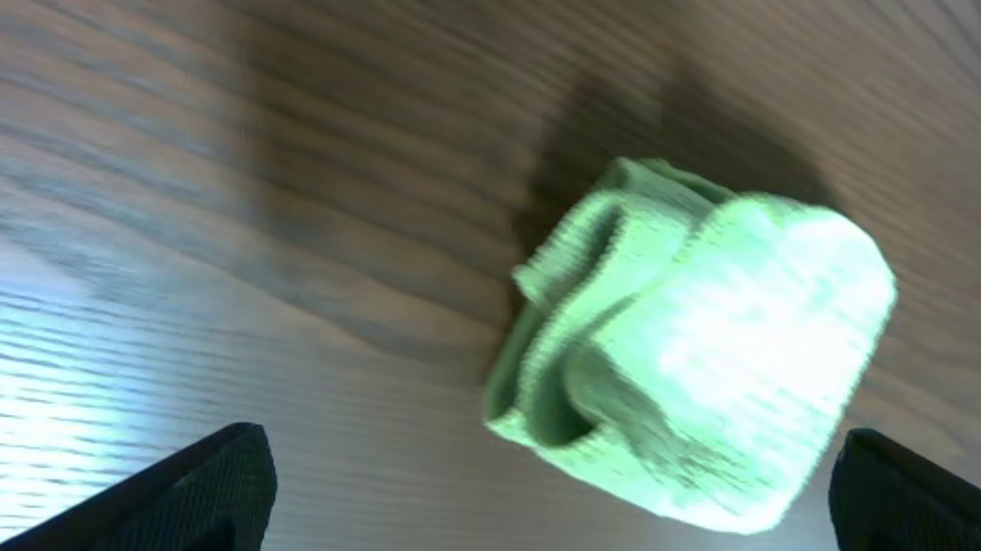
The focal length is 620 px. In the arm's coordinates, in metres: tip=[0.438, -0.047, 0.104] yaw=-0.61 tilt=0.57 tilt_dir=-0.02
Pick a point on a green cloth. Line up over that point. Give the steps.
Green cloth: at (695, 336)
Going straight down, the gripper lands at: (374, 300)
Gap right in the image ≈ 0.095 m
Gap up in the image ≈ -0.012 m
Image right, in the arm's axes = (cos(yaw), sin(yaw)) = (cos(-0.61), sin(-0.61)) = (0.820, -0.573)
Image up, in the arm's axes = (-sin(yaw), cos(yaw)) = (0.573, 0.820)
Move = gap right × image right + gap up × image up = 0.095 × (0.820, -0.573) + (-0.012) × (0.573, 0.820) = (0.071, -0.064) m
New position = tip + move = (0.438, -0.047) + (0.071, -0.064) = (0.509, -0.111) m
Distance to move = √(0.071² + (-0.064)²) = 0.096 m
Lined up before moving (within 0.02 m)? 0.096 ≥ 0.02, so no
